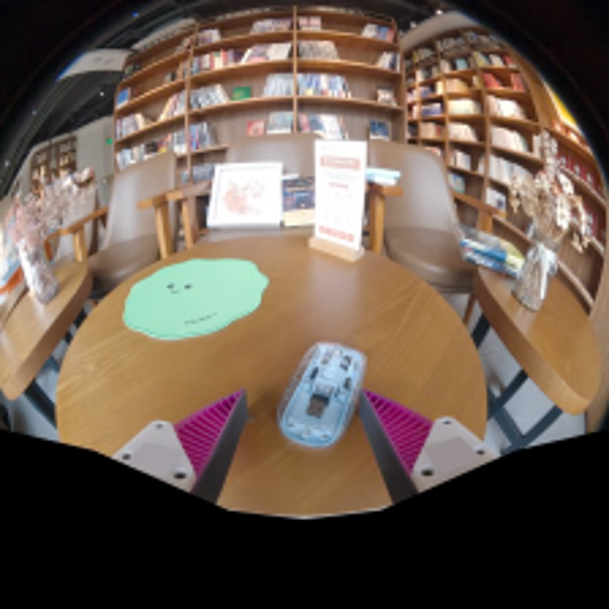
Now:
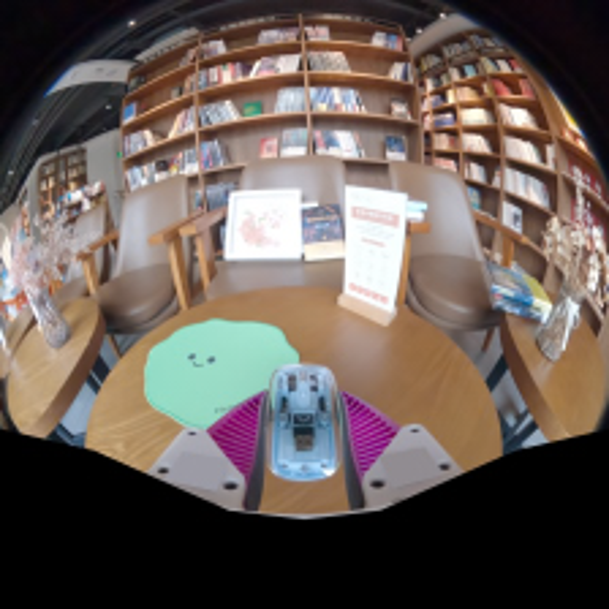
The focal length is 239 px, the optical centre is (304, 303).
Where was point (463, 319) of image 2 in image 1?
[438, 278]
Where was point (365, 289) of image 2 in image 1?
[333, 230]
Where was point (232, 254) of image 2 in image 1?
[215, 220]
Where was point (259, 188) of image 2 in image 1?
[243, 161]
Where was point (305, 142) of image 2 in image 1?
[290, 124]
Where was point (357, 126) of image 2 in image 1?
[342, 111]
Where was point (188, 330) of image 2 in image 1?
[169, 269]
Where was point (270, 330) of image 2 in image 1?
[244, 263]
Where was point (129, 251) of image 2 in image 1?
[117, 225]
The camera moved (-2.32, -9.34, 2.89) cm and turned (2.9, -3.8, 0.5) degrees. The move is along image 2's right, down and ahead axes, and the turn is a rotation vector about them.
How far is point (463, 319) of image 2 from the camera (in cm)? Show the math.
Same point in image 1: (438, 278)
Lens distortion: too large to triangulate
Depth by eye ≈ 59.6 cm
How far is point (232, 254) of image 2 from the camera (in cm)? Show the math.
Same point in image 1: (215, 220)
Lens distortion: too large to triangulate
Depth by eye ≈ 88.8 cm
